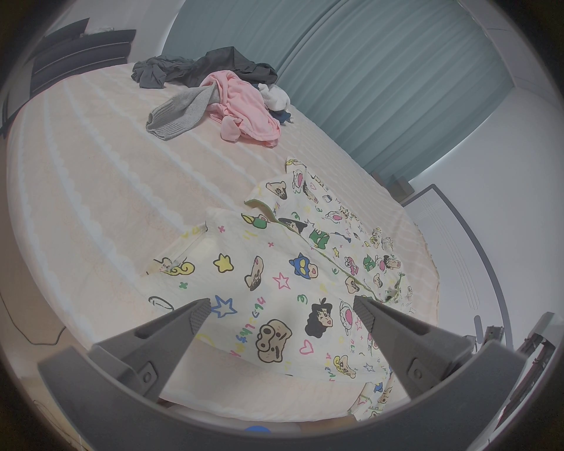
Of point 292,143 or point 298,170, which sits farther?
point 292,143

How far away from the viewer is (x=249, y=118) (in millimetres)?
310

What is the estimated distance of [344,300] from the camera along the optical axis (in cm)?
24.1

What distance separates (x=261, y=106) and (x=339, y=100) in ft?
4.016

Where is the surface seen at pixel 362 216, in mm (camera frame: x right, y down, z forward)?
(296, -33, 519)

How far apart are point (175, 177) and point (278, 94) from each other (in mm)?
449

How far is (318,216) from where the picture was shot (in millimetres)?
332

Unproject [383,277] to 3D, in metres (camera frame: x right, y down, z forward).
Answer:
(0.291, 0.147, 0.373)

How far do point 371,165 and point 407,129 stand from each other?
0.527 metres

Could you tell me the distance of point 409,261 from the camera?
1.798 feet

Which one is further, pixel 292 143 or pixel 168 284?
pixel 292 143

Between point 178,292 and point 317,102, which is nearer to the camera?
point 178,292

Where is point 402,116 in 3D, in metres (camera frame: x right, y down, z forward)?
(1.103, -1.003, 0.963)

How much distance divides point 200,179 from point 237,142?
0.160m

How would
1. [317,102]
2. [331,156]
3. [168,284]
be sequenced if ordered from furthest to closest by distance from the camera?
[317,102]
[331,156]
[168,284]

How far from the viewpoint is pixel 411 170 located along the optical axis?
4.214 ft

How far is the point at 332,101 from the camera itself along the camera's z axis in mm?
1091

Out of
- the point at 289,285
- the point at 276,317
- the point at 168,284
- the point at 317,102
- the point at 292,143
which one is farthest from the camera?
the point at 317,102

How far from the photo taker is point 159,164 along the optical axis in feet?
0.584

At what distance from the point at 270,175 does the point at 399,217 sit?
85.4cm

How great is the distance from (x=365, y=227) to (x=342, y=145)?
122.3 centimetres

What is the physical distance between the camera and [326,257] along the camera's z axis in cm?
26.5

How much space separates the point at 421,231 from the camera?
0.946 m
